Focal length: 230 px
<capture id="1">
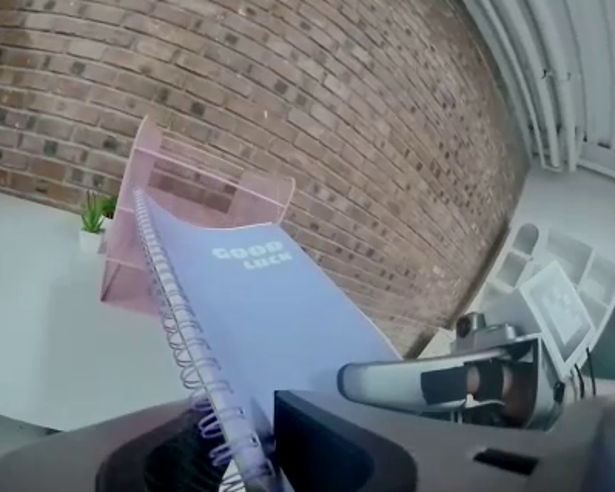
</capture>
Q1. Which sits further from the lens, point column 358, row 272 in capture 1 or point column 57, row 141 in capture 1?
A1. Point column 358, row 272 in capture 1.

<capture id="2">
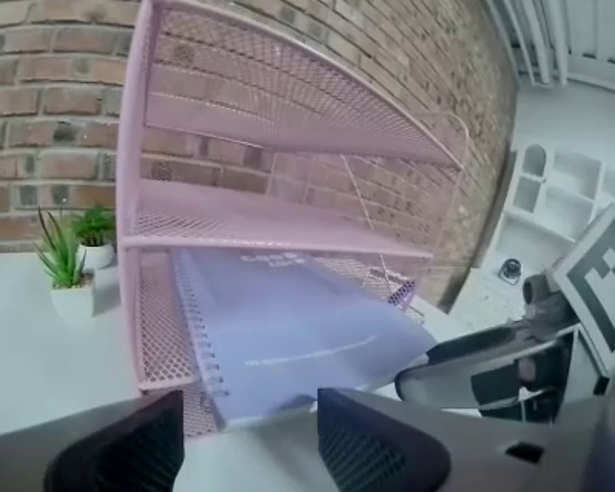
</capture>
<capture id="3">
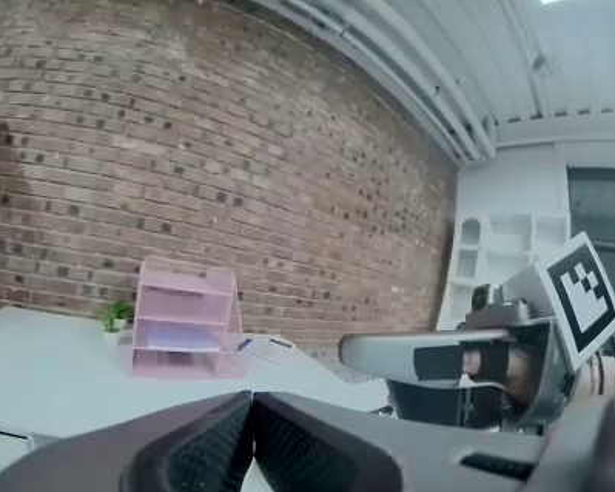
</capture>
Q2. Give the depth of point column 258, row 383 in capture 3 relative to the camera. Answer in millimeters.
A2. Approx. 569 millimeters.

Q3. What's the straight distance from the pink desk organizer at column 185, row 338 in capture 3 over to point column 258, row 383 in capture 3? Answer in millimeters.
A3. Approx. 242 millimeters.

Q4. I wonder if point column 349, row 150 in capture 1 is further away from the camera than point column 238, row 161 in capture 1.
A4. Yep.

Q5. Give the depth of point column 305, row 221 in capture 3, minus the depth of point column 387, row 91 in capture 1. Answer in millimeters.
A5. 336 millimeters.

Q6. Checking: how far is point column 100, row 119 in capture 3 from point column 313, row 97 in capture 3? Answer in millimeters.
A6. Approx. 1058 millimeters.

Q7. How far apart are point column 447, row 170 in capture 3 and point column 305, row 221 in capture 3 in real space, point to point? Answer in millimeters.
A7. Approx. 2009 millimeters.

